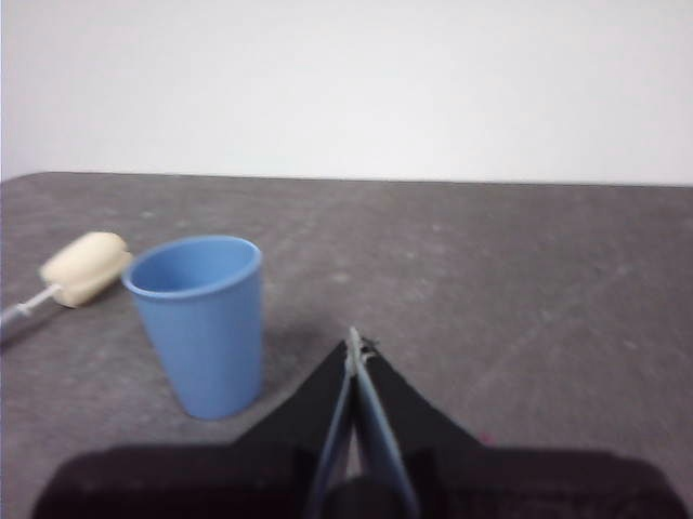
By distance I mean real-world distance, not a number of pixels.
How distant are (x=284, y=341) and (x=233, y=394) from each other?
0.291ft

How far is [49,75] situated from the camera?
2.826 feet

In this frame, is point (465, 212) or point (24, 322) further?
point (465, 212)

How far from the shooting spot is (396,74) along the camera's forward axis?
0.702 m

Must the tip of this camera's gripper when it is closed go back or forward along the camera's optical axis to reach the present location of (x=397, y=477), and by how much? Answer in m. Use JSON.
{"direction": "back", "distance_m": 0.055}

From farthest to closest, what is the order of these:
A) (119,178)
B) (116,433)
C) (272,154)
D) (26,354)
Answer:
(119,178), (272,154), (26,354), (116,433)

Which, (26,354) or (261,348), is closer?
(261,348)

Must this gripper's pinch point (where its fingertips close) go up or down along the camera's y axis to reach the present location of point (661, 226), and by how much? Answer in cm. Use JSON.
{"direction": "up", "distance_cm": 6.1}

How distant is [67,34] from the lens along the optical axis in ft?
2.672

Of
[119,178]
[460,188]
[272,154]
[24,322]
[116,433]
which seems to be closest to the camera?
[116,433]

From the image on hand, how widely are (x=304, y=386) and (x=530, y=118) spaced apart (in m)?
0.671

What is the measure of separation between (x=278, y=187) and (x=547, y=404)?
1.862 feet

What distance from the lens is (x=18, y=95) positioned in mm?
900

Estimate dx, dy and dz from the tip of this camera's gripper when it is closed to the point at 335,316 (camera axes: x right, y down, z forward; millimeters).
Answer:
(-18, 27, 303)

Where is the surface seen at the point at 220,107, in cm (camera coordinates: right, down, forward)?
(-22.0, -24.6, 80.0)

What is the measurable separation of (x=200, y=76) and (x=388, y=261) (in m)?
0.482

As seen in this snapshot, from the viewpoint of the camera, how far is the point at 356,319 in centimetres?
43.1

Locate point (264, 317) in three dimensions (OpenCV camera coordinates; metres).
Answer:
(-0.082, 0.054, 0.443)

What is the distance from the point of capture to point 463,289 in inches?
18.26

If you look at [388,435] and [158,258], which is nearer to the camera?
[388,435]

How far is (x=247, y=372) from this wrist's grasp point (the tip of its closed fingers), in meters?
0.213

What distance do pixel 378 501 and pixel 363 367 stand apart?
1.52 inches

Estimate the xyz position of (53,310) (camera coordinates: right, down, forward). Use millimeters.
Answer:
(-292, 51, 476)

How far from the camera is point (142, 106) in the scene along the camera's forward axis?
0.839m

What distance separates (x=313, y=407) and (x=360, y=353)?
30 millimetres

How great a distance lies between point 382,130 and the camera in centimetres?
74.6

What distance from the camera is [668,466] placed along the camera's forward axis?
273mm
